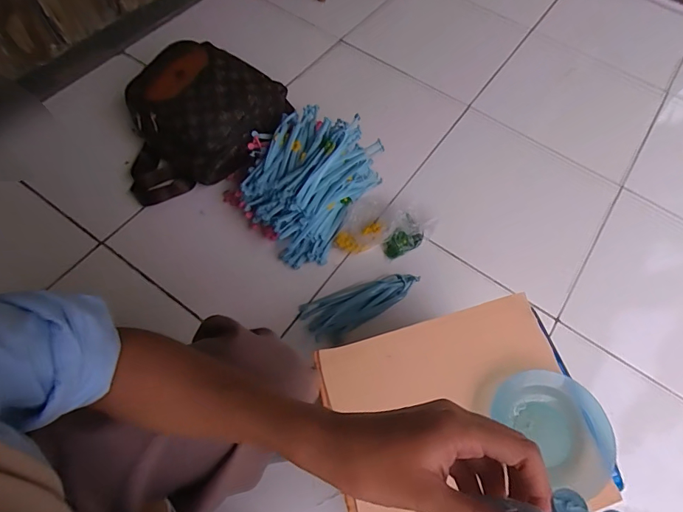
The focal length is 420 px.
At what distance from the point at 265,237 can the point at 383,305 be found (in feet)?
0.88

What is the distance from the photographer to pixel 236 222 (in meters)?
0.83

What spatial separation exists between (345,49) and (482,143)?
42.0 centimetres

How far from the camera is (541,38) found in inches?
46.51

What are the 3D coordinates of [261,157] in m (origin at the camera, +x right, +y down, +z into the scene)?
(-0.153, -0.188, 0.795)

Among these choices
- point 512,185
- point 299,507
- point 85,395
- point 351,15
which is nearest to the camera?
point 85,395

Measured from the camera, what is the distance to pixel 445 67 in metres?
1.34

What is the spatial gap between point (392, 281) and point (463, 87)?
3.100ft

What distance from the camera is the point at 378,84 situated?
1.02 meters

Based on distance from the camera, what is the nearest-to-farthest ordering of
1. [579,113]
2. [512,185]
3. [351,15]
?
[512,185] < [351,15] < [579,113]

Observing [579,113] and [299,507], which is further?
[579,113]

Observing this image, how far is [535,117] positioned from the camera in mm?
1391

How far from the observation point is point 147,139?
0.84m

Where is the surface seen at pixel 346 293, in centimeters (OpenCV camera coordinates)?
(0.9, 7.0, 77.0)

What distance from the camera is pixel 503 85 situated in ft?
4.33

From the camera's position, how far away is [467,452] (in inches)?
8.70

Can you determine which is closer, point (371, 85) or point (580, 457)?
point (580, 457)

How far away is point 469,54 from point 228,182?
0.91 m

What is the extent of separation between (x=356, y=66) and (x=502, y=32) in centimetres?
51.8

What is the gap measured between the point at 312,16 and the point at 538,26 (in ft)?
2.07

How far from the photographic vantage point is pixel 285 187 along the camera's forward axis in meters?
0.75

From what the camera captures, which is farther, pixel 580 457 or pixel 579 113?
pixel 579 113

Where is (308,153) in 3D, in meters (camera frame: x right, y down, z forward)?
(-0.060, -0.187, 0.763)
